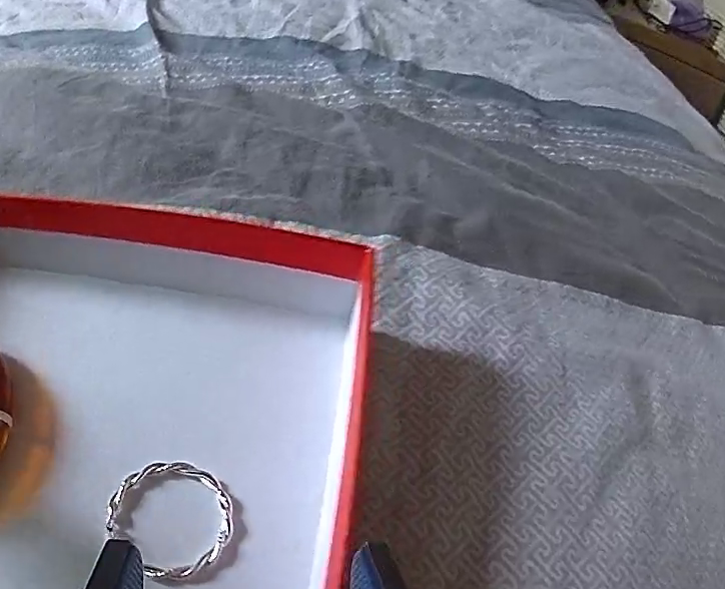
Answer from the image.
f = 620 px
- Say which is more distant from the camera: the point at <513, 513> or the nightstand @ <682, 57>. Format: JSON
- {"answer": "nightstand @ <682, 57>"}
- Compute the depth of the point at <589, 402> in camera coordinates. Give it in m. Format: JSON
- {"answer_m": 0.238}
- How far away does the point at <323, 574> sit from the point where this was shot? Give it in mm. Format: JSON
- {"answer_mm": 164}
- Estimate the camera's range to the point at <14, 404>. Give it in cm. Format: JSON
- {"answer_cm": 18.8}
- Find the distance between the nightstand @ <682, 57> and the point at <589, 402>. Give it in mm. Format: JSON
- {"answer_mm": 1458}
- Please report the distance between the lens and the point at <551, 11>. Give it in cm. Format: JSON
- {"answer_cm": 73.4}
